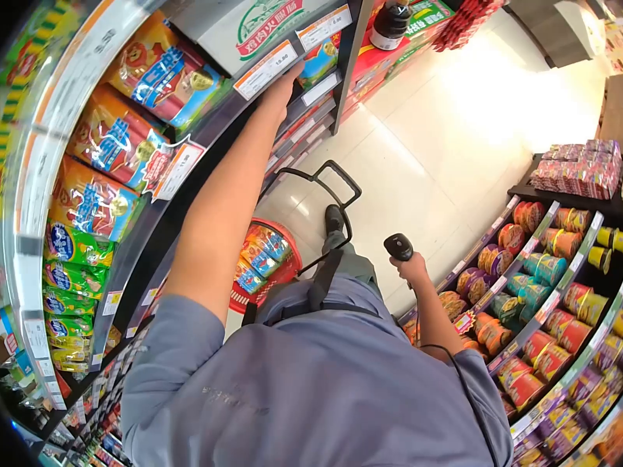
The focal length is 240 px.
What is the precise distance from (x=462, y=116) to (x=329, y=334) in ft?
5.516

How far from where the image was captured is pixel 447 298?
3.756ft

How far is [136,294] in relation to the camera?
44.7 cm

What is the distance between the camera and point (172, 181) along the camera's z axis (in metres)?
0.299

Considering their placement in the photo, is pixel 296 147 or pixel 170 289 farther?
pixel 296 147

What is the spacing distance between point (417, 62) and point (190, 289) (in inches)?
66.86

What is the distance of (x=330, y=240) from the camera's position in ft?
3.977

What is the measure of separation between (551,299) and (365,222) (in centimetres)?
106.0

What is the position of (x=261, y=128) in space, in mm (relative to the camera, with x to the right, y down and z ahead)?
(-75, -152, 321)

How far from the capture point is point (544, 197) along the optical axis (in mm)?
900

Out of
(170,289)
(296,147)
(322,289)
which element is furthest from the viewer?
(296,147)

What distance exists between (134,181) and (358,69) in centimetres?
69.7

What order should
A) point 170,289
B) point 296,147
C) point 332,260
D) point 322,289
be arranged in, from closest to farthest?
point 170,289 < point 322,289 < point 332,260 < point 296,147

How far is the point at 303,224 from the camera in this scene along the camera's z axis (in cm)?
128.2

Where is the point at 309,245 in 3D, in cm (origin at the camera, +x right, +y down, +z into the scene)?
(-1.1, 6.3, 127.2)

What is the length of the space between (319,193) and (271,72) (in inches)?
38.04

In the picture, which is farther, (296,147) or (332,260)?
(296,147)

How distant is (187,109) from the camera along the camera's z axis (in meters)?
0.233

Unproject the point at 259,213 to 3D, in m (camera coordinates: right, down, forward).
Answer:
(-0.274, -0.104, 1.232)

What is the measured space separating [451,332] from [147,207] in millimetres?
598

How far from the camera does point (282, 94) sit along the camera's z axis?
340mm

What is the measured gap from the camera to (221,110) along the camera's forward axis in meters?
0.271
